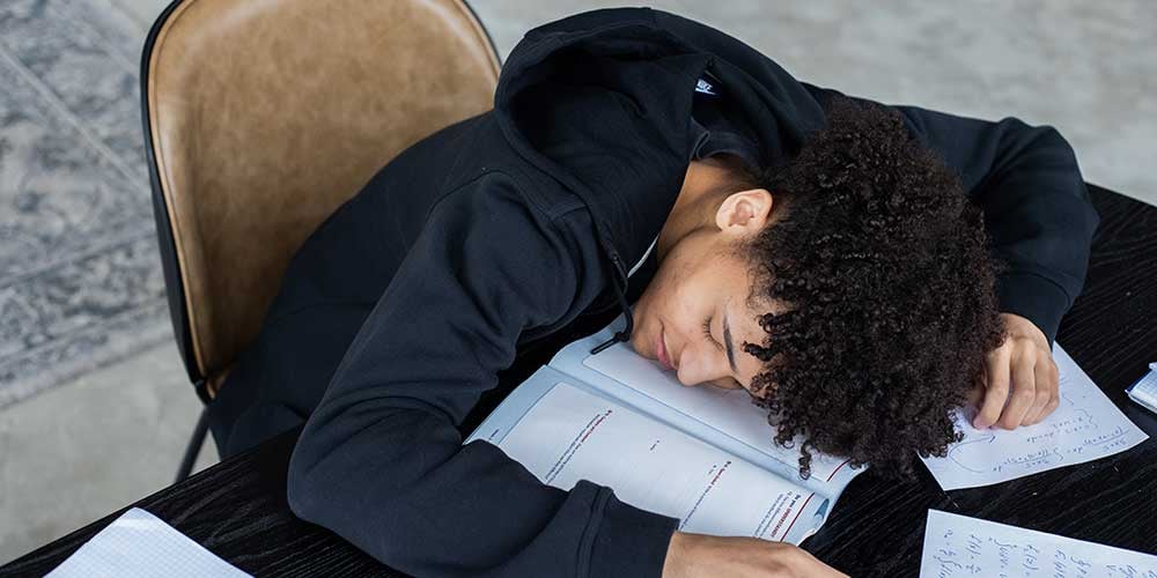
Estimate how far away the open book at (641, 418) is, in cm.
104.1
